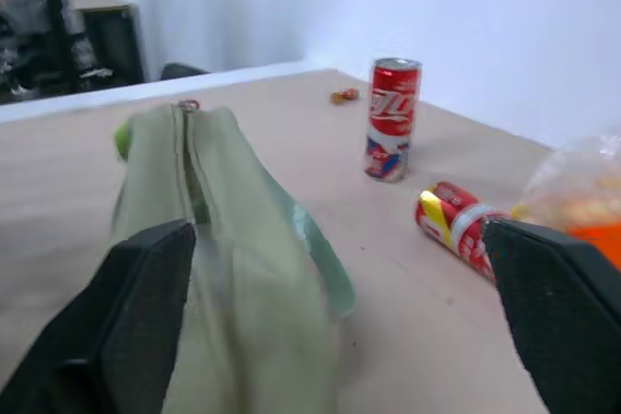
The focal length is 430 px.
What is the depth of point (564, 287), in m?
0.071
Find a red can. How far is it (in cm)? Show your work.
Location: (396, 79)
Edge pixels: (369, 117), (413, 122)
Apparent size = √((413 − 369)² + (122 − 117)²) = 44 px
True size ≈ 5.2 cm
Distance from the camera = focal length × true size ÷ apparent size = 430 × 5.2 ÷ 44 = 50.8 cm
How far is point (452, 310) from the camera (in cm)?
32.9
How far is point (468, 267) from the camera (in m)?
0.373
